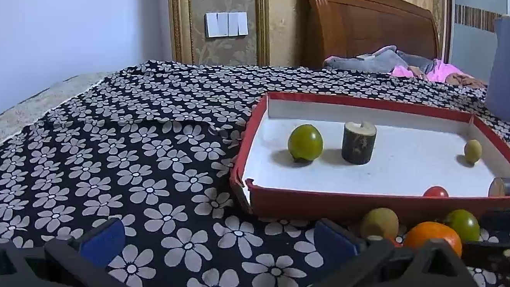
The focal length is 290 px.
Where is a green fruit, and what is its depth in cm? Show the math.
Location: (304, 140)
Edge pixels: (305, 124), (305, 161)
Apparent span = 161 - 124 = 37 px
Physical span ≈ 3.5 cm
Distance = focal length * physical span / apparent span = 290 * 3.5 / 37 = 27.4 cm
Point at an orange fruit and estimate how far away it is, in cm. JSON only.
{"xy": [426, 231], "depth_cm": 13.5}
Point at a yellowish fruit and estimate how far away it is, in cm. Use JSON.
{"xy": [381, 220], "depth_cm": 16.1}
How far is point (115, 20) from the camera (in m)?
0.848
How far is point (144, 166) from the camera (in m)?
0.284
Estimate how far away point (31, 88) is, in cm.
72.1
